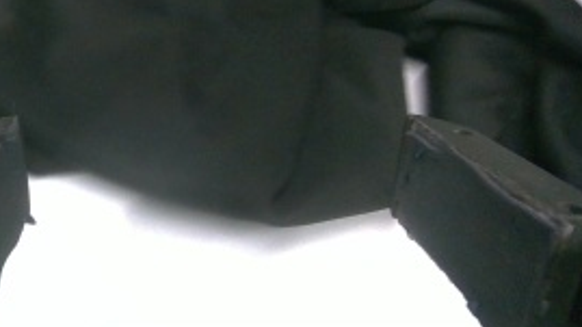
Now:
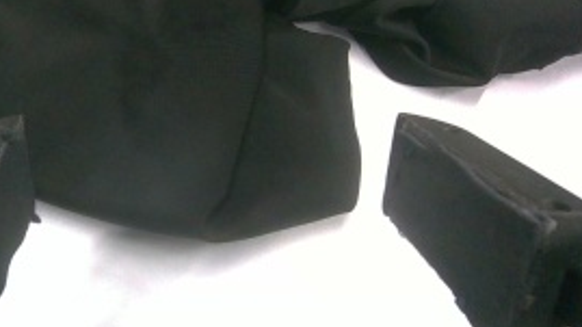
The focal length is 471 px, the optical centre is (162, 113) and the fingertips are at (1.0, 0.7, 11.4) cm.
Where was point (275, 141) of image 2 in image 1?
[336, 131]
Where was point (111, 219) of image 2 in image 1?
[169, 198]
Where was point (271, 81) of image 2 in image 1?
[331, 72]
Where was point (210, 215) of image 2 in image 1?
[273, 199]
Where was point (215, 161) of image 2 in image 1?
[277, 146]
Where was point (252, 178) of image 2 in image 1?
[312, 165]
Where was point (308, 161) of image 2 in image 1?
[366, 152]
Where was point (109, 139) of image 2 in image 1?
[171, 121]
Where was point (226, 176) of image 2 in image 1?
[288, 161]
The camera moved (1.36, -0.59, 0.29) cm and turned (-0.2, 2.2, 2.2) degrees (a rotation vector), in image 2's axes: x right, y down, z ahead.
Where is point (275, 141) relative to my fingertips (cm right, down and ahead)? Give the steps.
Same point in image 1: (336, 131)
Lens distortion: small
Without the rotation = (336, 131) rotated by (0.2, -2.2, -2.2) degrees = (316, 123)
Shift in x = 316 - 275 = 41 px
Pixels from centre = 316 - 162 = 154 px
Depth = (focal length * move right - pixels from centre * move ahead) / shift = (471 * 1.36 - 154 * 0.29) / 41 = (640.56 - 44.66) / 41 = 595.9 / 41 = 14.5 cm
Right of the camera = (x - centre x) * depth / focal length = (275 - 162) * 14.5 / 471 = 3.5 cm
Down from the camera = (y - centre y) * depth / focal length = (141 - 113) * 14.5 / 471 = 0.9 cm
Offset = (right, down, depth) - fingertips = (3.5, 0.9, 14.5) - (1.0, 0.7, 11.4) = (2.5, 0.2, 3.1) cm
Would closing now pinch that exact spot? no
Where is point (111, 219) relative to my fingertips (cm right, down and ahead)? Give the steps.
Same point in image 1: (169, 198)
Lens distortion: small
Without the rotation = (169, 198) rotated by (0.2, -2.2, -2.2) degrees = (154, 196)
Shift in x = 154 - 111 = 43 px
Pixels from centre = 154 - 162 = -8 px
Depth = (focal length * move right - pixels from centre * move ahead) / shift = (471 * 1.36 - (-8) * 0.29) / 43 = (640.56 - (-2.32)) / 43 = 642.88 / 43 = 15.0 cm
Right of the camera = (x - centre x) * depth / focal length = (111 - 162) * 15.0 / 471 = -1.6 cm
Down from the camera = (y - centre y) * depth / focal length = (219 - 113) * 15.0 / 471 = 3.4 cm
Offset = (right, down, depth) - fingertips = (-1.6, 3.4, 15.0) - (1.0, 0.7, 11.4) = (-2.6, 2.7, 3.6) cm
Would closing now pinch that exact spot? no
